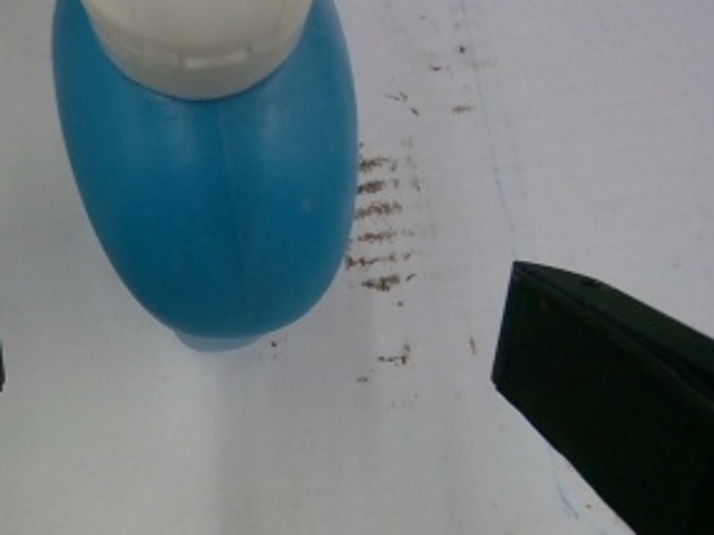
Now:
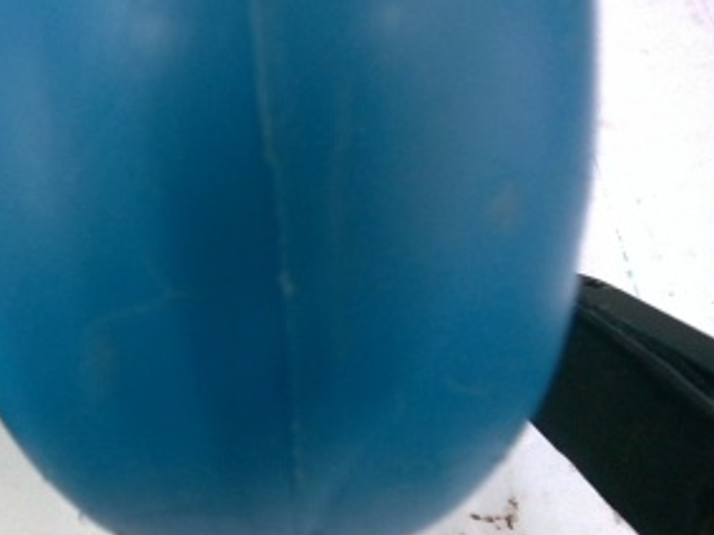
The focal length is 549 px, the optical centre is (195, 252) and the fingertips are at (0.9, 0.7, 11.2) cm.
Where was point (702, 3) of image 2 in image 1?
out of view
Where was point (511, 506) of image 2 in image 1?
[405, 349]
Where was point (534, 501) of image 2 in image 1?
[420, 345]
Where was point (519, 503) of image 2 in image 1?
[410, 347]
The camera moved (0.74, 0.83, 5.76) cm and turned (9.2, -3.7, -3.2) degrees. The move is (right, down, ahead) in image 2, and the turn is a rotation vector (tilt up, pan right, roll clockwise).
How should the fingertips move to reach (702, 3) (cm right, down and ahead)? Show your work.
In image 1: out of view, so can't triangulate
Depth ≈ 22.4 cm
Right of the camera = (x − centre x) × depth ÷ focal length = (702 − 195) × 22.4 ÷ 549 = 20.7 cm
Down from the camera = (y − centre y) × depth ÷ focal length = (3 − 252) × 22.4 ÷ 549 = -10.2 cm
From the fingertips = (right, down, depth) − fingertips = (20.7, -10.2, 22.4) − (0.9, 0.7, 11.2) = (19.8, -10.9, 11.2) cm
Between the fingers? no
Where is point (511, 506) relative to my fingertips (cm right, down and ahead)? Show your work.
In image 1: (405, 349)
Lens distortion: small
Without the rotation = (405, 349) rotated by (-9.2, 3.7, 3.2) degrees = (449, 461)
Parallax in x = 449 − 511 = -62 px
Pixels from centre = 449 − 195 = 254 px
Depth = (focal length × move right − pixels from centre × move ahead) ÷ parallax = (549 × 0.74 − 254 × 5.76) ÷ (-62) = (406.26 − 1463.04) ÷ (-62) = -1056.78 ÷ (-62) = 17.0 cm
Right of the camera ≈ 10.0 cm
Down from the camera ≈ 7.9 cm
From the fingertips = (right, down, depth) − fingertips = (10.0, 7.9, 17.0) − (0.9, 0.7, 11.2) = (9.1, 7.2, 5.8) cm
Between the fingers? no
